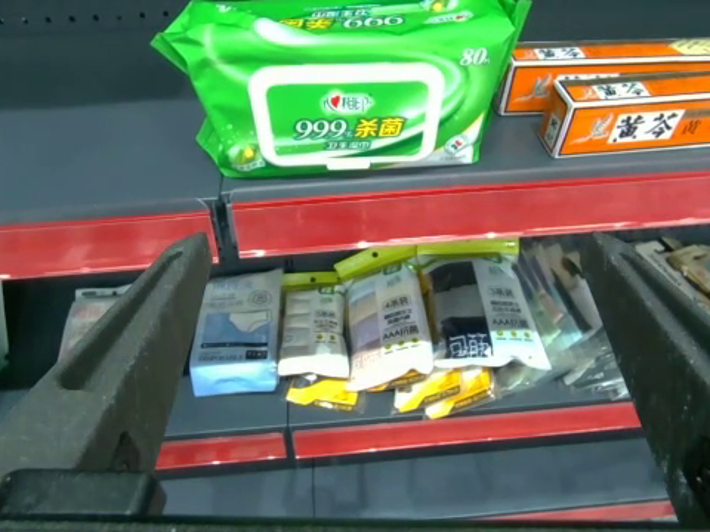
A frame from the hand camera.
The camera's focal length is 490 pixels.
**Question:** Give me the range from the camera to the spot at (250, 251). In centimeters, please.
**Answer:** 34.3 cm

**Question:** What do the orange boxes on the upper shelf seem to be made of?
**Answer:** Thin cardboard

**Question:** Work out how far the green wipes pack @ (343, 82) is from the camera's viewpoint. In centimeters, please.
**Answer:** 27.9 cm

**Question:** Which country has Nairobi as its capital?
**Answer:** Kenya

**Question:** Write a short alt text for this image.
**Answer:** Gripper jaws facing dark store shelves with red edge strips and packaged goods.

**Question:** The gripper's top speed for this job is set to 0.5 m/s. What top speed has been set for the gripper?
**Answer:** 0.5 m/s

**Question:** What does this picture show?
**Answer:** A gripper's dark jaws are in front of store shelves holding a green pack of wipes, orange boxes and several small packaged goods.

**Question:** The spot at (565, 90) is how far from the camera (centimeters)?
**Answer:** 34.2 cm

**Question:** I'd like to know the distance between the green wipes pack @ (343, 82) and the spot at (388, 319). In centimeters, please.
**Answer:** 45.8 cm

